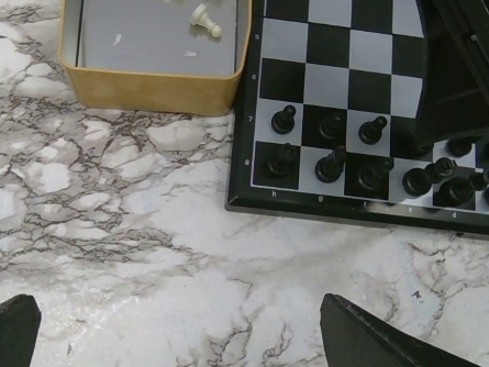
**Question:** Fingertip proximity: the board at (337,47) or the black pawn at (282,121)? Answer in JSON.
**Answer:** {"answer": "black pawn"}

